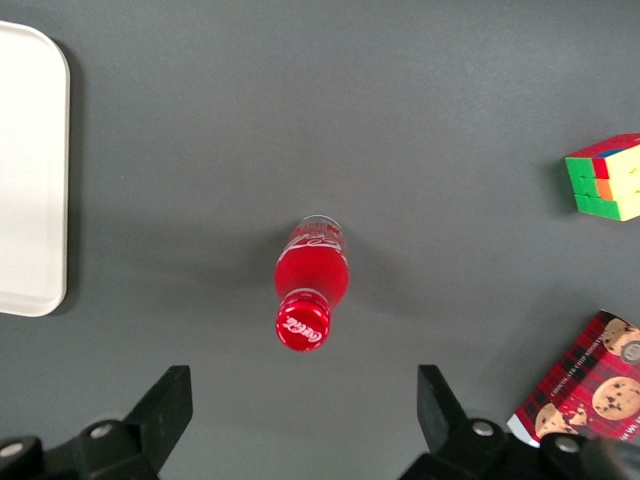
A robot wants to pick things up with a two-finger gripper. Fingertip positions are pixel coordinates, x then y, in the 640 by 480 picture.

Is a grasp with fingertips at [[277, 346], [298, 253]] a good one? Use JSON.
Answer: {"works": true}

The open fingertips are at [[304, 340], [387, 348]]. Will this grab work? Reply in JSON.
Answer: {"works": false, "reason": "finger_hits_object"}

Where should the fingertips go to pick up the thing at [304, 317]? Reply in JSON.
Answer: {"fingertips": [[263, 301], [348, 309]]}

